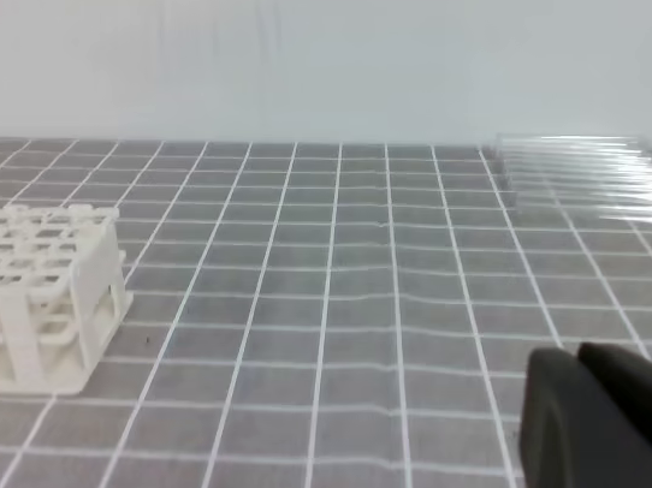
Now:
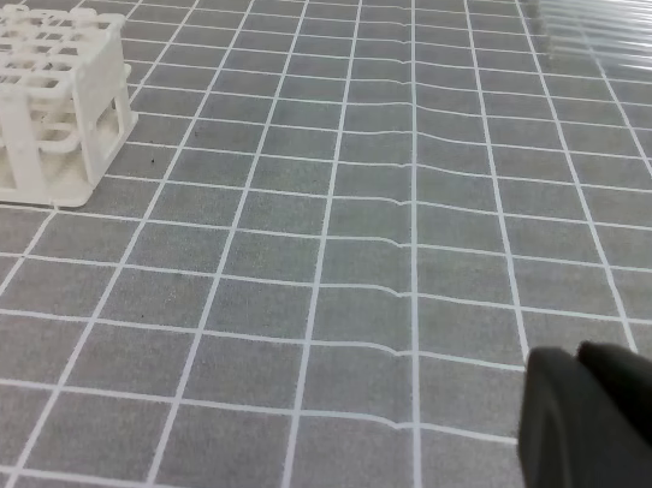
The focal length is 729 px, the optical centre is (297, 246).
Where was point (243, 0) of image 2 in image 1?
[229, 174]
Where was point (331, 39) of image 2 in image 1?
[313, 206]
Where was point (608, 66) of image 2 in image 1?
[575, 218]
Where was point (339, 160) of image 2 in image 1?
[327, 327]
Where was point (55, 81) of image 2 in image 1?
[55, 277]
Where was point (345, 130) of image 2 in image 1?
[331, 296]
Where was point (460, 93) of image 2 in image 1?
[436, 252]
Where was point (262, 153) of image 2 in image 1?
[252, 325]
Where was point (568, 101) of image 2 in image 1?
[540, 254]
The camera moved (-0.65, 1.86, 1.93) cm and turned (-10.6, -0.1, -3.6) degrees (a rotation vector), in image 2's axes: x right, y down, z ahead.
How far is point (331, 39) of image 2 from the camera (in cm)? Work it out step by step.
Same point in image 1: (313, 206)
Lens distortion: small
Without the rotation = (313, 206) rotated by (10.6, 0.1, 3.6) degrees = (322, 69)
Parallax in y = 69 - 39 = 30 px
Pixels from centre = 69 - 246 = -177 px
Depth = (focal length · move down - pixels from centre · move ahead) / parallax = (729 · 1.86 - (-177) · 1.93) / 30 = (1355.94 - (-341.61)) / 30 = 1697.55 / 30 = 56.6 cm
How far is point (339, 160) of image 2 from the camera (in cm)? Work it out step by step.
Same point in image 1: (327, 327)
Lens distortion: small
Without the rotation = (327, 327) rotated by (10.6, 0.1, 3.6) degrees = (327, 194)
Parallax in y = 194 - 160 = 34 px
Pixels from centre = 194 - 246 = -52 px
Depth = (focal length · move down - pixels from centre · move ahead) / parallax = (729 · 1.86 - (-52) · 1.93) / 34 = (1355.94 - (-100.36)) / 34 = 1456.3 / 34 = 42.8 cm
